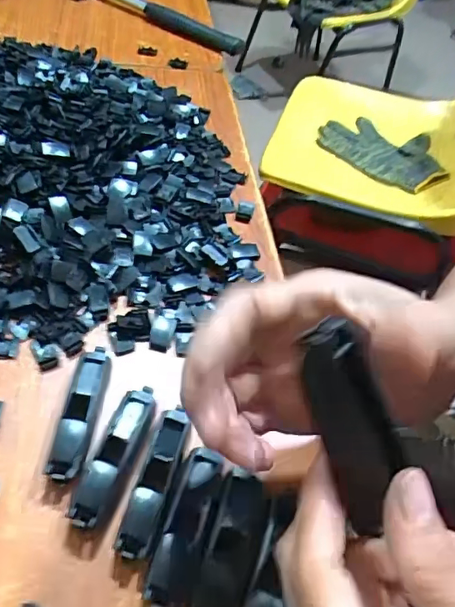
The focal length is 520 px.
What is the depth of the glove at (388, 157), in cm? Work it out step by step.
Edge pixels: (319, 127), (448, 174)
Actual size ≈ 22.1 cm
Size in pixels = √((448 − 319)² + (174 − 127)²) = 137 px
Distance = focal length × actual size / size in pixels = 520 × 22.1 / 137 = 83.9 cm
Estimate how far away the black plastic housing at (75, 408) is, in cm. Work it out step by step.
Edge pixels: (101, 349), (58, 482)
Actual size ≈ 6.9 cm
Size in pixels = √((101 − 58)² + (482 − 349)²) = 140 px
Distance = focal length × actual size / size in pixels = 520 × 6.9 / 140 = 25.6 cm
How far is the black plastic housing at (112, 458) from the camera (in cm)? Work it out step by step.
Edge pixels: (148, 388), (77, 528)
Actual size ≈ 7.4 cm
Size in pixels = √((148 − 77)² + (528 − 388)²) = 157 px
Distance = focal length × actual size / size in pixels = 520 × 7.4 / 157 = 24.5 cm
